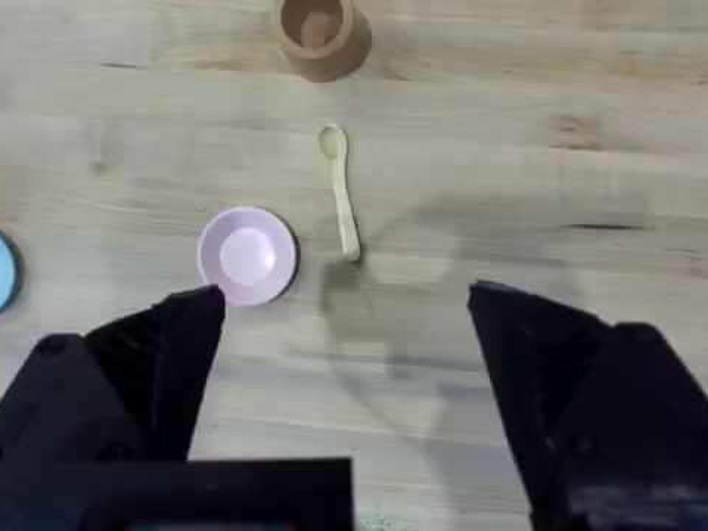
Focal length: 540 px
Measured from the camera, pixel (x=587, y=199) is 42.0 cm away.
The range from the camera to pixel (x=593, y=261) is 42.2 cm.
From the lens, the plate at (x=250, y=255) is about 43.3 cm away.
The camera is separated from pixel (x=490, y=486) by 43.7 cm.
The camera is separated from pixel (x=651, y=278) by 42.0 cm.
